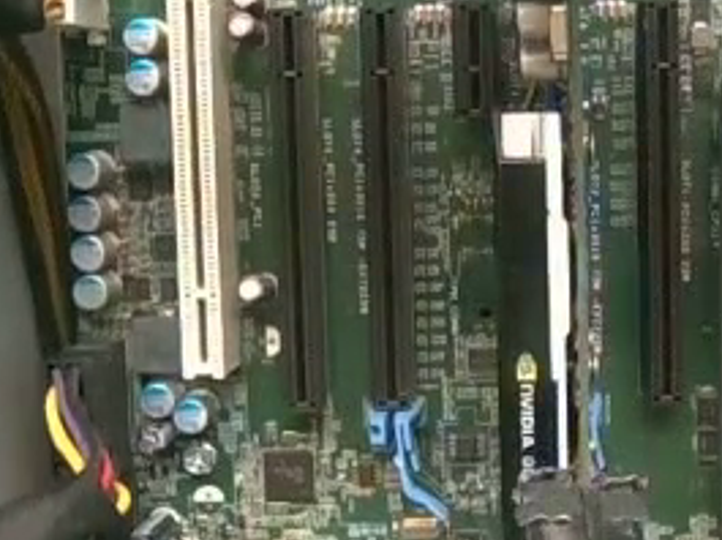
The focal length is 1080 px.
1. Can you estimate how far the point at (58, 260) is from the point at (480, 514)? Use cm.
Roughly 11.2 centimetres
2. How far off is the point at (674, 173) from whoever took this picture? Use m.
Roughly 0.232 metres
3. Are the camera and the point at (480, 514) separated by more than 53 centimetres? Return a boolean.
False
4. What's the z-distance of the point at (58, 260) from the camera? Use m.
Roughly 0.253 metres
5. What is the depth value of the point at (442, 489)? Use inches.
Roughly 10.0 inches
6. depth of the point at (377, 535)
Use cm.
Roughly 25.7 centimetres
